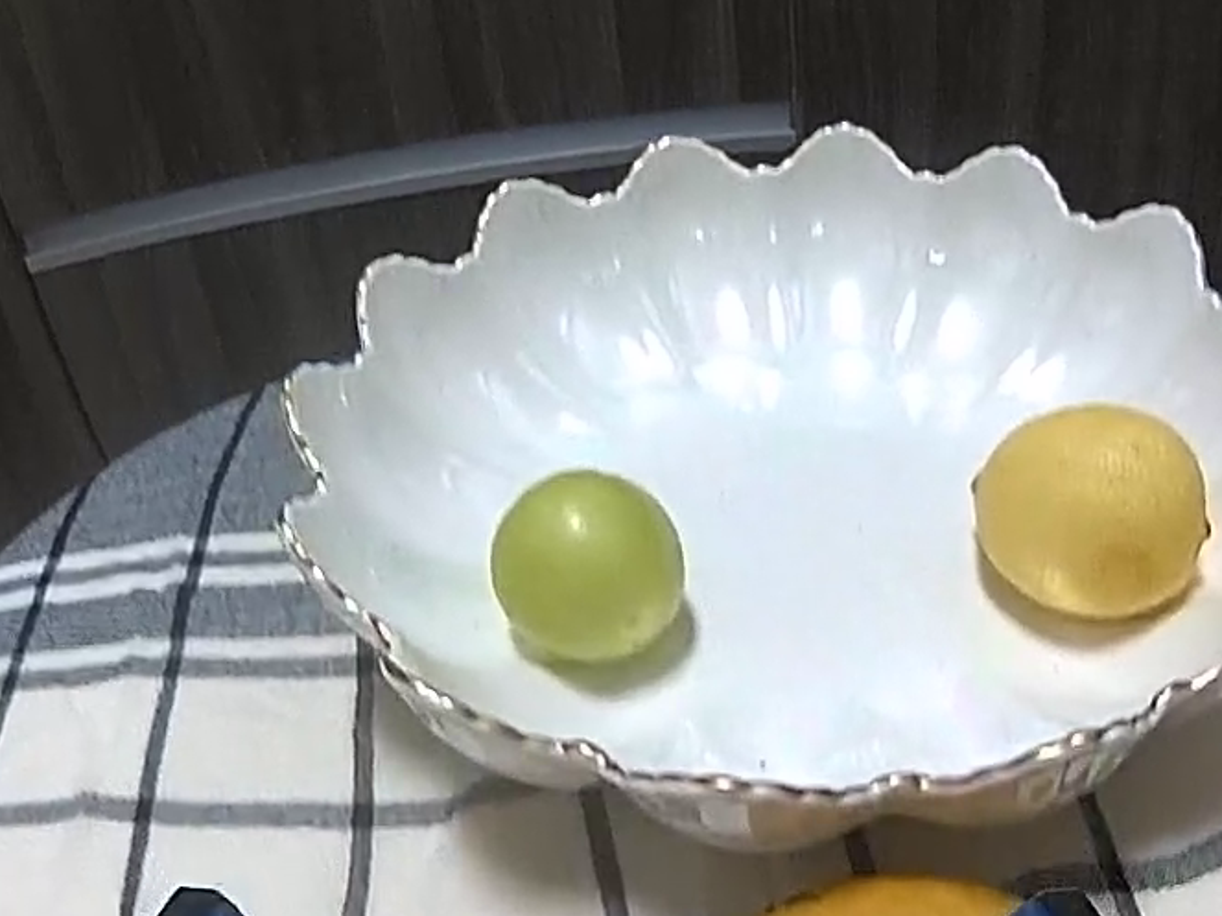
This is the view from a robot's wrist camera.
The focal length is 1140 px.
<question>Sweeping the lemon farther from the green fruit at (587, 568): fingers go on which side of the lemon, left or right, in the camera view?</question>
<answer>Left</answer>
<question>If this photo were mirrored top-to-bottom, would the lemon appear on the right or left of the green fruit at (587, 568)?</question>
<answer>Right</answer>
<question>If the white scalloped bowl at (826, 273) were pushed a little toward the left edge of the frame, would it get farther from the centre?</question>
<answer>No</answer>
